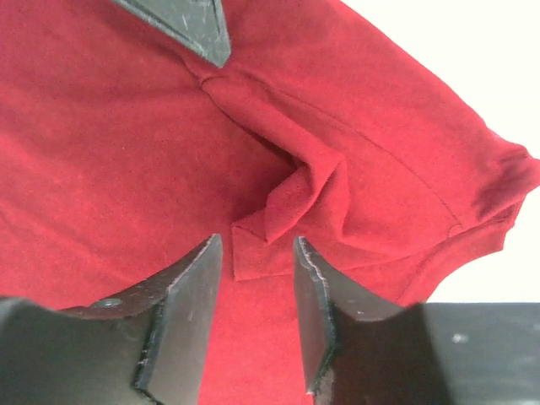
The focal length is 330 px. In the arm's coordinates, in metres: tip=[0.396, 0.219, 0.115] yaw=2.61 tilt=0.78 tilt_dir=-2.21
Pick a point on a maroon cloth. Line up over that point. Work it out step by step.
Maroon cloth: pixel (278, 212)
Going straight down, the gripper lands at: (247, 214)
Error right in the image ≈ 0.021 m
Error up in the image ≈ 0.004 m
Image right, in the arm's axes = (cos(yaw), sin(yaw)) = (cos(2.61), sin(2.61)) = (-0.862, 0.507)
Image up, in the arm's axes = (-sin(yaw), cos(yaw)) = (-0.507, -0.862)
Move = error right · image right + error up · image up = 0.021 · (-0.862, 0.507) + 0.004 · (-0.507, -0.862) = (-0.020, 0.007) m
Target = tip + move = (0.396, 0.219) + (-0.020, 0.007) = (0.376, 0.226) m
Distance to move = √((-0.020)² + 0.007²) = 0.021 m
Lined up before moving (within 0.02 m)? 0.021 ≥ 0.02, so no
